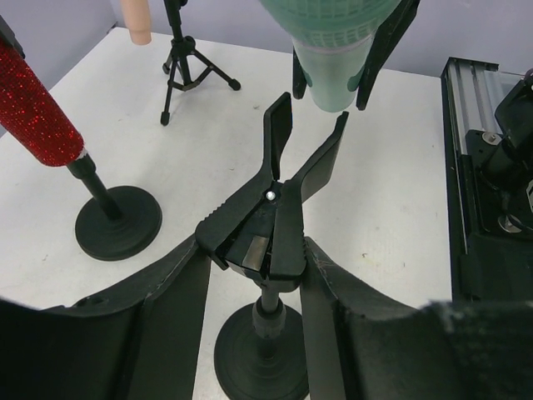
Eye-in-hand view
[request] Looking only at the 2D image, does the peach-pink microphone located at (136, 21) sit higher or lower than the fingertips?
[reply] Higher
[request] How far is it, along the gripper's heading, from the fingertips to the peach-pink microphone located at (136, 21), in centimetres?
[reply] About 33.0 centimetres
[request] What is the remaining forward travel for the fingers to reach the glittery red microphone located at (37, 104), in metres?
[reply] About 0.113 metres
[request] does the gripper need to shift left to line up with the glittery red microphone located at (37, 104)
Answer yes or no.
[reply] Yes
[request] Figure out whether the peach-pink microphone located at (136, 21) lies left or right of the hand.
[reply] Left
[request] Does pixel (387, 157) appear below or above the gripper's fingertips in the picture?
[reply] Above
